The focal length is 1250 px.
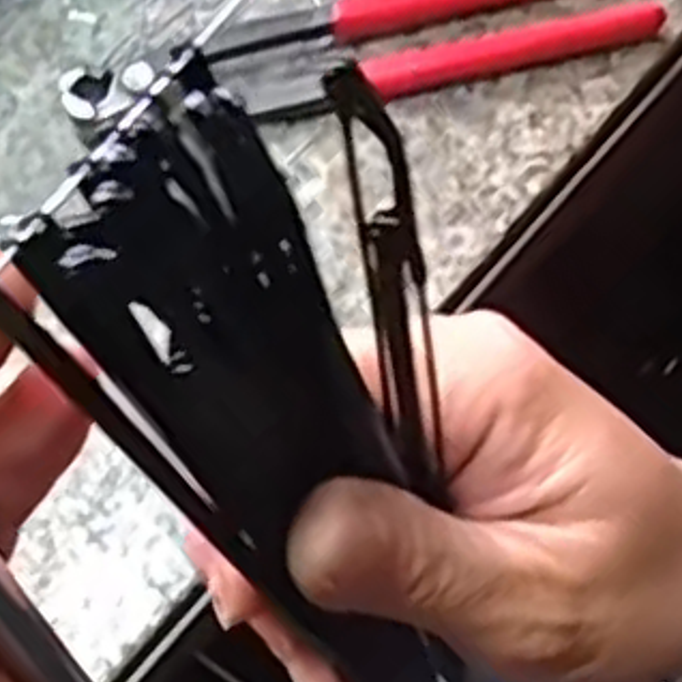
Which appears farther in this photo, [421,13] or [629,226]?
[629,226]

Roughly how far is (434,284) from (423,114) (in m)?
0.061

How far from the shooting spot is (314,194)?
413 millimetres

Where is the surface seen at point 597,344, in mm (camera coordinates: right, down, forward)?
(207, 4, 1032)

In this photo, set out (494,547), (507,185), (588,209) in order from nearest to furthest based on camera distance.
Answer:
(494,547)
(507,185)
(588,209)

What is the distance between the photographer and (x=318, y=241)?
406mm

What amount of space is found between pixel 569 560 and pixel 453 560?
0.023m

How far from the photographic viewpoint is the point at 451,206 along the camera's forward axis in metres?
0.411

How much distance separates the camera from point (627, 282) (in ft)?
3.389

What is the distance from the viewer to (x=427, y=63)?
42.8cm

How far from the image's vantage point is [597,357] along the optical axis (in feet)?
3.391

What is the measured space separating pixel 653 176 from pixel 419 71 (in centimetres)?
65.7

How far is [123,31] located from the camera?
0.436 metres

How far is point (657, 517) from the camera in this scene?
21.4 centimetres

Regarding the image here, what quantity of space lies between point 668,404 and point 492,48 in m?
0.644

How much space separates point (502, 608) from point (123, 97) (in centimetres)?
26.0

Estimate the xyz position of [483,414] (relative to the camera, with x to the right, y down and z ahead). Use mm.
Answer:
(23, 12, 207)

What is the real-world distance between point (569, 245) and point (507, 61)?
2.009 feet

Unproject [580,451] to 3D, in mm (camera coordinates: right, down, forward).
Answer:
(39, 19, 209)

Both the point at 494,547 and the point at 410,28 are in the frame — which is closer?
the point at 494,547

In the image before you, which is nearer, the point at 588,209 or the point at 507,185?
the point at 507,185

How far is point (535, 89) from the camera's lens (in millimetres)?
430

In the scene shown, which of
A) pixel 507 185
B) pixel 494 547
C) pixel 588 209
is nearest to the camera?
pixel 494 547
